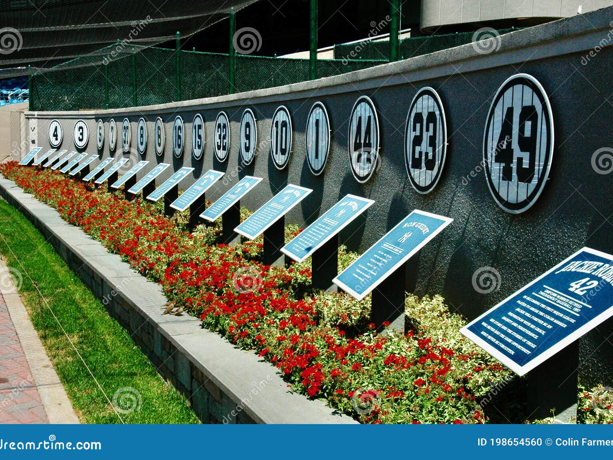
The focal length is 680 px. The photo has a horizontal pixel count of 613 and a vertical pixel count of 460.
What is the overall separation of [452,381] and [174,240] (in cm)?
591

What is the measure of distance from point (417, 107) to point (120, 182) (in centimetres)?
875

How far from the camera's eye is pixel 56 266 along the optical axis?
10910 millimetres

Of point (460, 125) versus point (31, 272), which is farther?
point (31, 272)

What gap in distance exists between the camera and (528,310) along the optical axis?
3952 millimetres

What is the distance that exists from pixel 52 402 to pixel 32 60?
42.5 feet

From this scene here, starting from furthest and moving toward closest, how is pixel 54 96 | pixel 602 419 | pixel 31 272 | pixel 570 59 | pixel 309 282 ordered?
1. pixel 54 96
2. pixel 31 272
3. pixel 309 282
4. pixel 570 59
5. pixel 602 419

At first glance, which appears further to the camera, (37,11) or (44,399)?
(37,11)

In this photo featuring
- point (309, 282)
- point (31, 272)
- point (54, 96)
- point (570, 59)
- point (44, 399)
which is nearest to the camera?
point (570, 59)

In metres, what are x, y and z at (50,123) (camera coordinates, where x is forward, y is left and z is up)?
(23.40, 8.83, 3.65)

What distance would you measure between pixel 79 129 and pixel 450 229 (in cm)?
1757

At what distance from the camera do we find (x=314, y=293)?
713 cm

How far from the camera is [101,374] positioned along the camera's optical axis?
21.2 feet

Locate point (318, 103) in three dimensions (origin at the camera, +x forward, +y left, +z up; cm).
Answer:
(934, -16, 173)

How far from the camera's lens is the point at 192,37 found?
28067mm

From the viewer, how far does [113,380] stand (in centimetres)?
628

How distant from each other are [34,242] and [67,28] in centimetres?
431

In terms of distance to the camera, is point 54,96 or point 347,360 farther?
point 54,96

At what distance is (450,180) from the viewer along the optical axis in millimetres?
6534

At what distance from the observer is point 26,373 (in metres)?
6.59

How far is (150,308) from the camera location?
7.07 metres

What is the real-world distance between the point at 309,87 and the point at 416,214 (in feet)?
13.5

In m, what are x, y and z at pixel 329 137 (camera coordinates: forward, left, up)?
(9.08, -0.31, 1.23)
